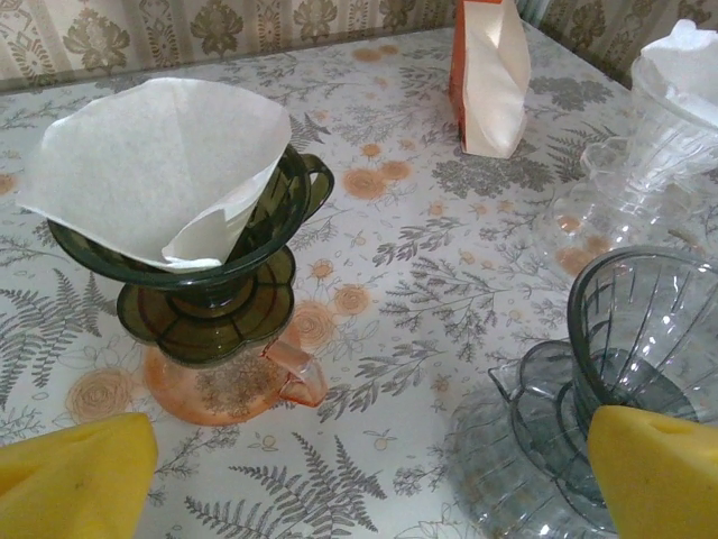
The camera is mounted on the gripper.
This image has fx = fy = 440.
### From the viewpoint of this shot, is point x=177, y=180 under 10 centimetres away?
No.

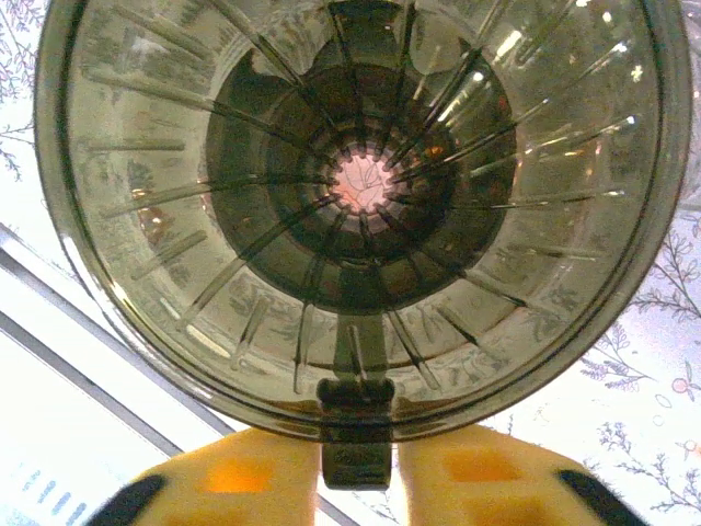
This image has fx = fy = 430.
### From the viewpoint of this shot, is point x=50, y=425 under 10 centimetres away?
No.

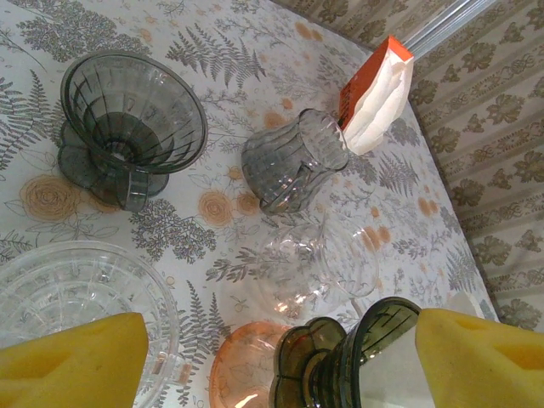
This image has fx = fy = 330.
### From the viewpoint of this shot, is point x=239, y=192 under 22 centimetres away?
No.

